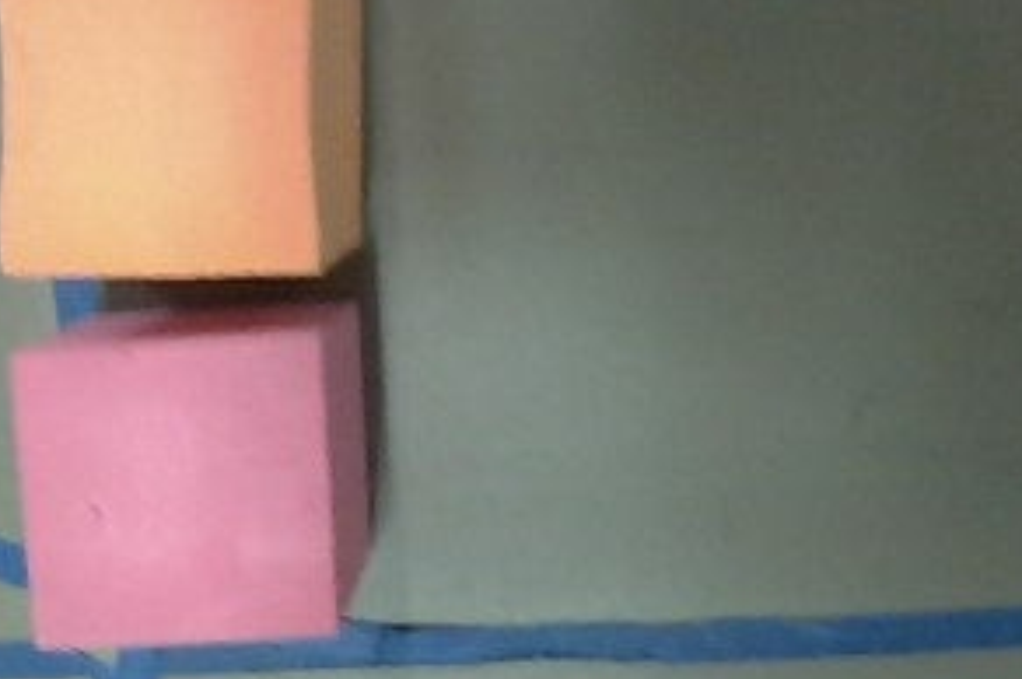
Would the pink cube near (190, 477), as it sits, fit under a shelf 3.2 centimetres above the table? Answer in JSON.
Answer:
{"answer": false}
